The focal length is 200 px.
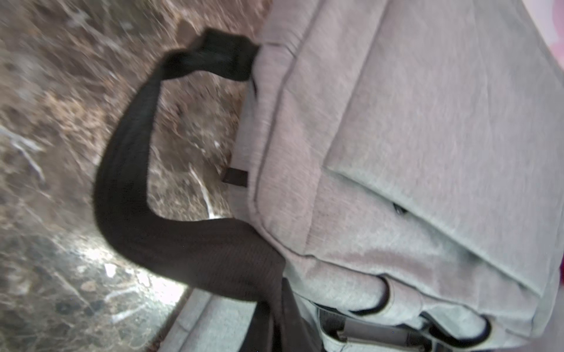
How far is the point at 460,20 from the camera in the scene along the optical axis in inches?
4.92

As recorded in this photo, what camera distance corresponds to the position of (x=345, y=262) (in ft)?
0.352

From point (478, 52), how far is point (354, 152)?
12.2cm

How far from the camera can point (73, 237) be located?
0.133 m

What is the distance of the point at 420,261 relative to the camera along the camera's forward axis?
12.1cm

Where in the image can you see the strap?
[127,183]

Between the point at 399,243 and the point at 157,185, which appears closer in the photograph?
the point at 399,243

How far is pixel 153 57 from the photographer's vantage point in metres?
0.140

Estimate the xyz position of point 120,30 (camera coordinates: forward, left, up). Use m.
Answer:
(0.132, 0.105, 0.091)

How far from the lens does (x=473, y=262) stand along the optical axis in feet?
0.454

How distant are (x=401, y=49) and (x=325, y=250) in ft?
0.360

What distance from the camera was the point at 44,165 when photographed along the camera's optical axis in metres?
0.124

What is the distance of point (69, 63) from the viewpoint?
12.4 centimetres

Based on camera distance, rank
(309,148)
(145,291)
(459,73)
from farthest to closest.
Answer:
1. (145,291)
2. (459,73)
3. (309,148)

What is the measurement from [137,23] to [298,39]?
4.66 inches

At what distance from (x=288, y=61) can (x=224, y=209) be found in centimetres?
11.9

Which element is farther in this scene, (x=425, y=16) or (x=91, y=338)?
(x=91, y=338)

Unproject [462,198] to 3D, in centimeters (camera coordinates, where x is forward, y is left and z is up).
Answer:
(12.1, -11.4, -1.3)
